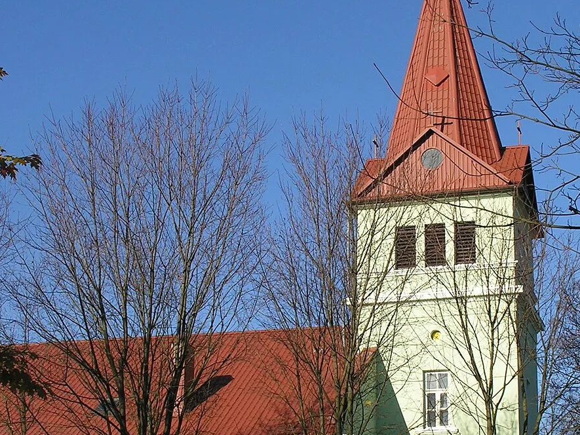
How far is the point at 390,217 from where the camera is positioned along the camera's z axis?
2413 centimetres

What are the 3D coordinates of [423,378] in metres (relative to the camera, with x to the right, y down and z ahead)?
(3.96, 4.76, 31.67)

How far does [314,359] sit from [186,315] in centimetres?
319

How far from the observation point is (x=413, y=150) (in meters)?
31.4

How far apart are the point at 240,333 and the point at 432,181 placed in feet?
24.8

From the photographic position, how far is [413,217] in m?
25.5

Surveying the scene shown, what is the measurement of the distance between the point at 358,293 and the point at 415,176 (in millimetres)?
6344

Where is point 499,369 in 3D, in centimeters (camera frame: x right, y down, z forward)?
(594, 430, 3027)

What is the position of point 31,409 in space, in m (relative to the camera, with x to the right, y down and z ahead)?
(-6.90, 5.15, 29.15)

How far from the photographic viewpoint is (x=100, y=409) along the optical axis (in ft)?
100

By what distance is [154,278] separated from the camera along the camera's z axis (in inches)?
821

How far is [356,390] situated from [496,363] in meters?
8.16

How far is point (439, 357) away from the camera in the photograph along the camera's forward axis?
103 feet

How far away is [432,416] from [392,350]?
2.64 m

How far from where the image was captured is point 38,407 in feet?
105

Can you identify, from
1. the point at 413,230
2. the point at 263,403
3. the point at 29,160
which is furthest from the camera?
the point at 263,403

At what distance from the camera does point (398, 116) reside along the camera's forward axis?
3488 centimetres

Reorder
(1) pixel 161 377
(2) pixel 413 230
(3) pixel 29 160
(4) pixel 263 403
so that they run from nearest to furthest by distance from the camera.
(3) pixel 29 160 < (1) pixel 161 377 < (2) pixel 413 230 < (4) pixel 263 403

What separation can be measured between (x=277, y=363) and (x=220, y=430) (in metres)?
3.19

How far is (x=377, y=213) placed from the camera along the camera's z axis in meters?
23.6

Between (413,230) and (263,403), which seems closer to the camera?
(413,230)

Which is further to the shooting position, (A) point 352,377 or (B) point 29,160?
(A) point 352,377

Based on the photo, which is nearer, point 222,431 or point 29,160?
point 29,160
